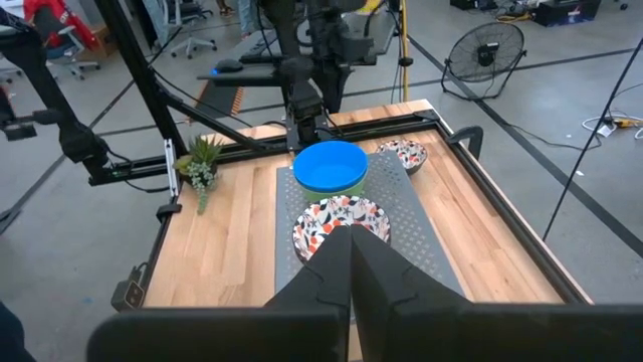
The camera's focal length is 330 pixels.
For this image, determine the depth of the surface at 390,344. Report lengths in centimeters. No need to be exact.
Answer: The surface at 390,344 sits about 6 centimeters away.
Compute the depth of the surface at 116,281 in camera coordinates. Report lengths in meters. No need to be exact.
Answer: Close to 1.77 meters.
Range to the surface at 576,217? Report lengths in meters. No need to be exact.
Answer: 1.68 meters, roughly.
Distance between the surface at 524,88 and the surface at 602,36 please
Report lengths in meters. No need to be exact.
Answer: It's about 1.54 meters.
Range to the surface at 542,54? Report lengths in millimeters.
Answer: The camera is 3229 millimeters from the surface at 542,54.
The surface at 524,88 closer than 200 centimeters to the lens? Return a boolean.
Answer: false
